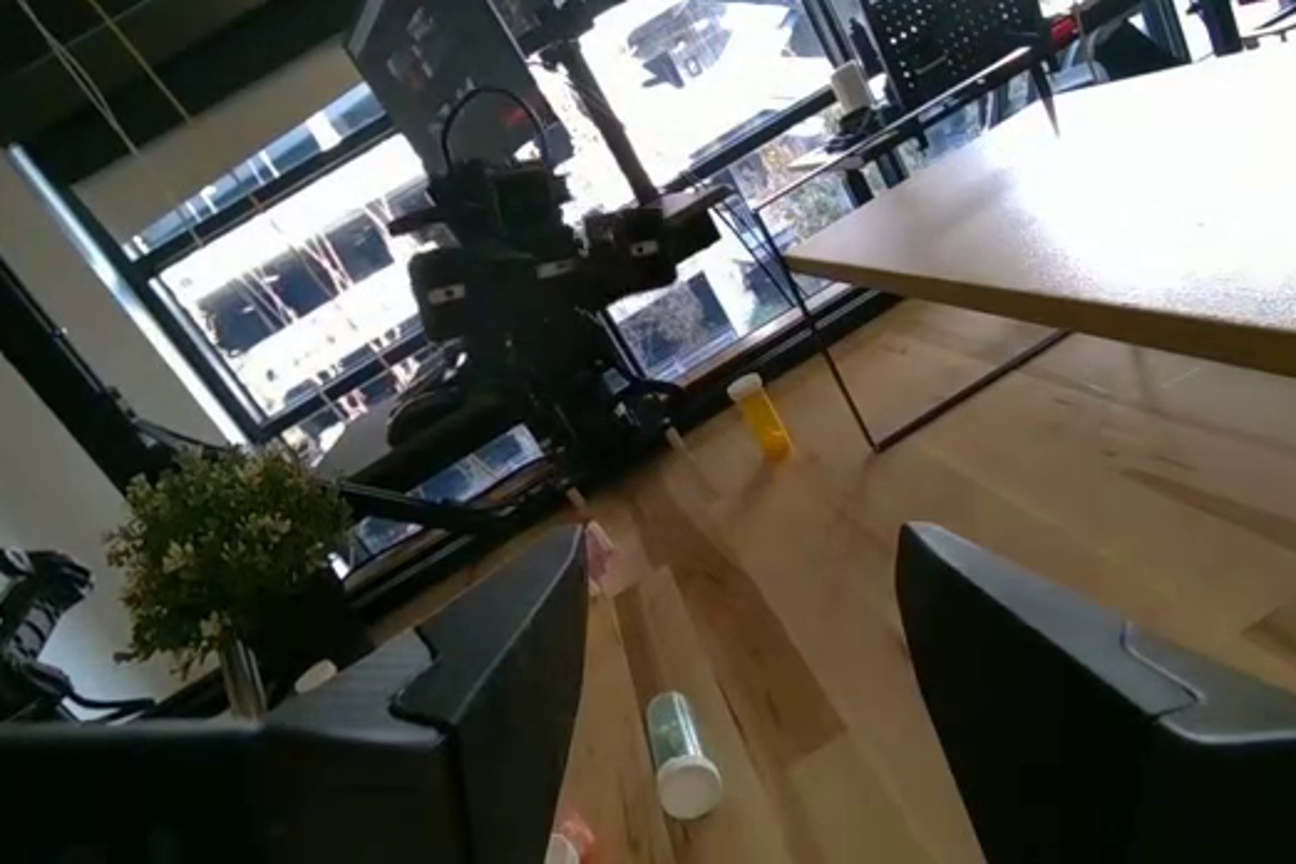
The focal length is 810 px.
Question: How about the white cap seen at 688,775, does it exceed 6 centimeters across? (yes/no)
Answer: no

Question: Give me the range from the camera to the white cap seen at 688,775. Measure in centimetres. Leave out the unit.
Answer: 33.3

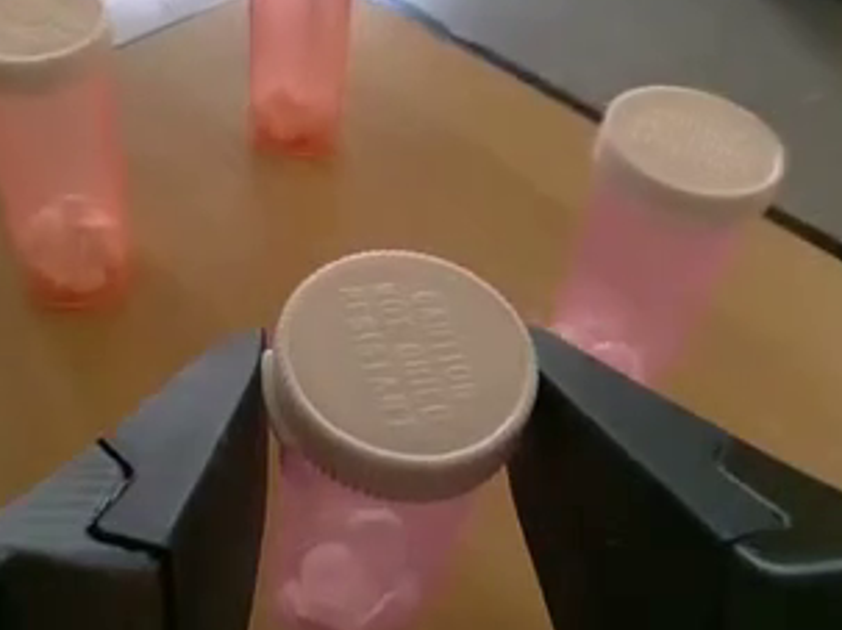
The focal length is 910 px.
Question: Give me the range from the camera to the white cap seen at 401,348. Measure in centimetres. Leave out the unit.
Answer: 8.8

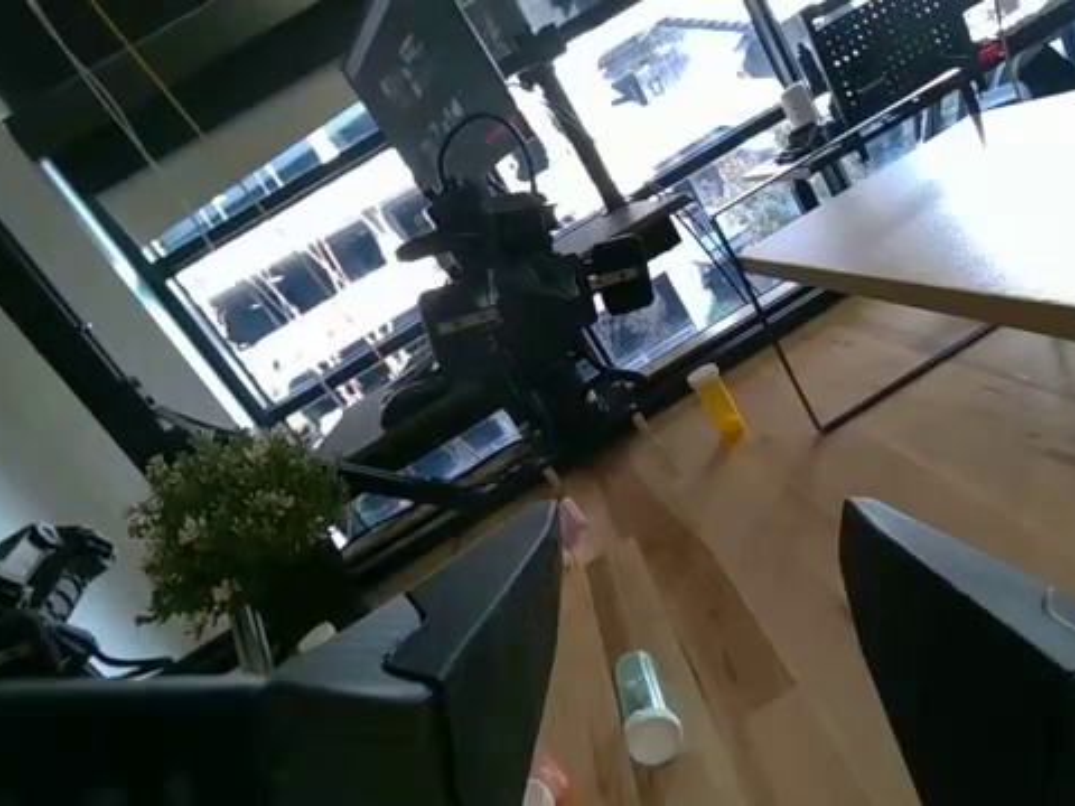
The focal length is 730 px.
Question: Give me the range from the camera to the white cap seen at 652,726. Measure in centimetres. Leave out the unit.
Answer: 33.3

